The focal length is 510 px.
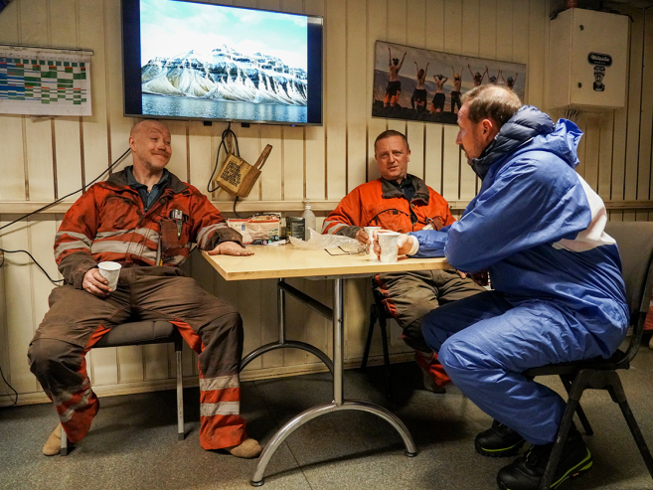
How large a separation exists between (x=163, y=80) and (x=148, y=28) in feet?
0.81

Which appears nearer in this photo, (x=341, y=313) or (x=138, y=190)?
(x=341, y=313)

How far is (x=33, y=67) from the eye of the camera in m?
2.38

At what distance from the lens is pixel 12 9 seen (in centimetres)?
234

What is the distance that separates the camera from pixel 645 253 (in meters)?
1.67

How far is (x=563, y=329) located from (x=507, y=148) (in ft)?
1.96

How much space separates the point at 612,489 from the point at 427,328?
820mm

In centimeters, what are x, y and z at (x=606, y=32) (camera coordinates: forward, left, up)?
(334, -186, 141)

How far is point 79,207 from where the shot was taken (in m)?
2.28

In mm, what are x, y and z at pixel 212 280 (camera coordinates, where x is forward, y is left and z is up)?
(2746, 619, -194)

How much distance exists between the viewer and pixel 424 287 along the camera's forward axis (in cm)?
249

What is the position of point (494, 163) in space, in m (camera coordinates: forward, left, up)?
(1.70, -0.57, 0.27)

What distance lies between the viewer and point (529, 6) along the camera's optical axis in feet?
10.9

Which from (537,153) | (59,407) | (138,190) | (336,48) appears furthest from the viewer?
(336,48)

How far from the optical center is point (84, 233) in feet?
7.47

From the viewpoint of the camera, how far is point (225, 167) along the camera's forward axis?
2.64 metres

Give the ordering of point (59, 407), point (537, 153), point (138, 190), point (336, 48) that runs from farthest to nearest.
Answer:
1. point (336, 48)
2. point (138, 190)
3. point (59, 407)
4. point (537, 153)

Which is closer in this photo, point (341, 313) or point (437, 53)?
point (341, 313)

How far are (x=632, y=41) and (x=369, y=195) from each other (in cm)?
245

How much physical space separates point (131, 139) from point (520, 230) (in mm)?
1833

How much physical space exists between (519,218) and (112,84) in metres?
2.04

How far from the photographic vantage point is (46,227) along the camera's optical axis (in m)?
2.48

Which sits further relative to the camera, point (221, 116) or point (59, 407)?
point (221, 116)
